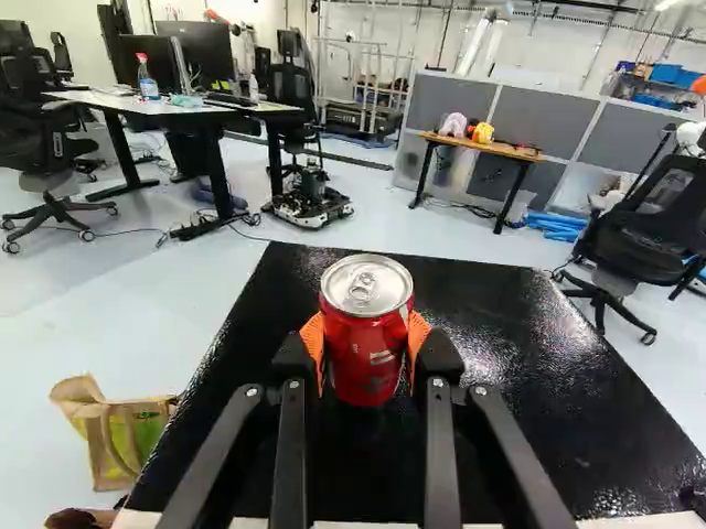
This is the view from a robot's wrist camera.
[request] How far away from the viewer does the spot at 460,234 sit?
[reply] around 2455 millimetres
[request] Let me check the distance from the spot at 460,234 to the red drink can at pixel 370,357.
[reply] around 2493 millimetres
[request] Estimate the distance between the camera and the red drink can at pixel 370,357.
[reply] around 171 millimetres
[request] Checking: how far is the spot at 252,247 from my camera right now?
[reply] around 1841 millimetres
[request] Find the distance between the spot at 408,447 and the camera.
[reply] around 209 millimetres
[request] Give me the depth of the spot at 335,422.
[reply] around 219 millimetres
